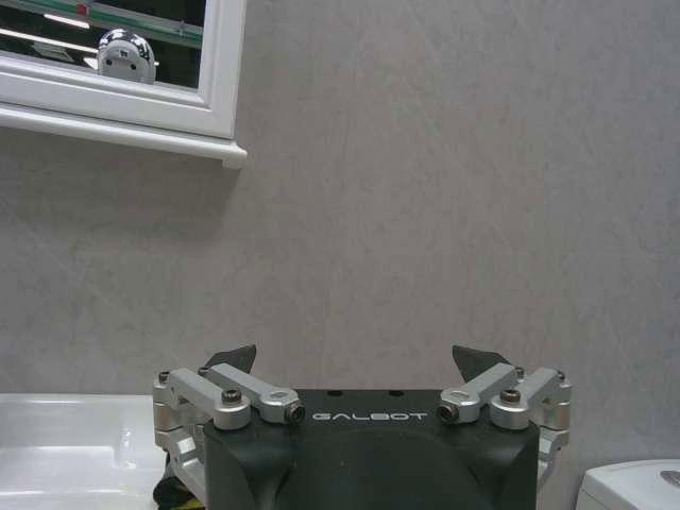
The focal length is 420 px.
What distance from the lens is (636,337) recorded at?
90.8cm

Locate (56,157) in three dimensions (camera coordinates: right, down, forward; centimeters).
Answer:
(-38.7, -14.0, 57.8)

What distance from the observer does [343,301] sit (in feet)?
2.358

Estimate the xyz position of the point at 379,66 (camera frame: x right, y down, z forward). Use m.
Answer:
(0.076, -0.315, 0.684)

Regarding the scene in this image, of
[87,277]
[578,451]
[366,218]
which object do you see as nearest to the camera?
[87,277]

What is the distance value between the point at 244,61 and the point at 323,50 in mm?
125

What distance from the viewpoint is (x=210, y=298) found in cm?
65.7

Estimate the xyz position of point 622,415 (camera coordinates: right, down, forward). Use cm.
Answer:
(65.0, 35.8, 92.6)

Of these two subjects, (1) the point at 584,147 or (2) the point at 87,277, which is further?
(1) the point at 584,147

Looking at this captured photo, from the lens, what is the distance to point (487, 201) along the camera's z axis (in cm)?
77.2

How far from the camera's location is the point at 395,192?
72.1cm

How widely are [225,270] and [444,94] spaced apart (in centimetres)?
47.9

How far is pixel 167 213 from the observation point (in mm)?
623

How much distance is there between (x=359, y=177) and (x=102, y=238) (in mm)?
406

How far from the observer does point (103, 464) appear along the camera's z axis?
0.581 meters

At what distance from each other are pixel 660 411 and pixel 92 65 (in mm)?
1296

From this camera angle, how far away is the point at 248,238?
2.166 ft

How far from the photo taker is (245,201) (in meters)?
0.652

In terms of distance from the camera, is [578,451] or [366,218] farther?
[578,451]

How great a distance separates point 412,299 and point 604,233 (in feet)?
1.461

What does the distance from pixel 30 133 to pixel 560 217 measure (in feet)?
2.976

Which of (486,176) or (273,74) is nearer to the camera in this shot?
(273,74)

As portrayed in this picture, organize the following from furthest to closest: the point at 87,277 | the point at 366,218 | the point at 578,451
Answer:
the point at 578,451, the point at 366,218, the point at 87,277
